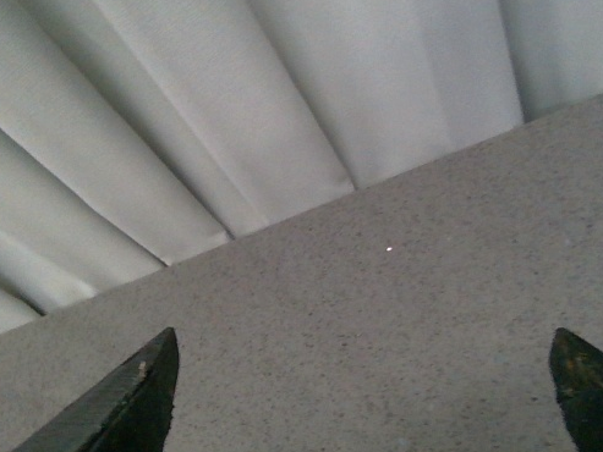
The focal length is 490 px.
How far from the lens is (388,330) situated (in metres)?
0.37

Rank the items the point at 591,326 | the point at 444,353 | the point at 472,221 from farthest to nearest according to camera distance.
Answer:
the point at 472,221 → the point at 444,353 → the point at 591,326

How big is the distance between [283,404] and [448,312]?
0.467ft

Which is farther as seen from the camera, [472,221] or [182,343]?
[182,343]

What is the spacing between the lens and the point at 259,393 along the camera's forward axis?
38.3 centimetres

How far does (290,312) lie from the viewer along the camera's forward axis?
0.42 m

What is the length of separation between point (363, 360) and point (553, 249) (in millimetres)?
160

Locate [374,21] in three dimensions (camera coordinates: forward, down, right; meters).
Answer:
(0.367, -0.155, 0.056)

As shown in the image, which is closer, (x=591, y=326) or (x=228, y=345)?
(x=591, y=326)

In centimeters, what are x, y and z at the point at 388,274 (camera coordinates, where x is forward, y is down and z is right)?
(39.7, 4.0, 7.1)

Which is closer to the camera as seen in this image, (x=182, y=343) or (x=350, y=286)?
(x=350, y=286)

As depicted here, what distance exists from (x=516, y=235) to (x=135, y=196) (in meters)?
0.33

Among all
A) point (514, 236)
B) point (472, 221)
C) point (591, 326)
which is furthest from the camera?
point (472, 221)

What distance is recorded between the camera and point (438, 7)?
1.148 ft

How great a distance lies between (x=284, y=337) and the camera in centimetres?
40.6

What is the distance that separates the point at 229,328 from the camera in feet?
1.44

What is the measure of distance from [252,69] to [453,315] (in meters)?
0.24

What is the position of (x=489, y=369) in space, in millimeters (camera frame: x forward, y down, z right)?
(314, 94, 124)

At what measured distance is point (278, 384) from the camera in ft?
1.25

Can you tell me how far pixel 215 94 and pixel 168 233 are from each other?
0.17 meters

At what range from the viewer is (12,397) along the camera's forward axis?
515 mm

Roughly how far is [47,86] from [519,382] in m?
0.39

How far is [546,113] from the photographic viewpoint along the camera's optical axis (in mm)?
457
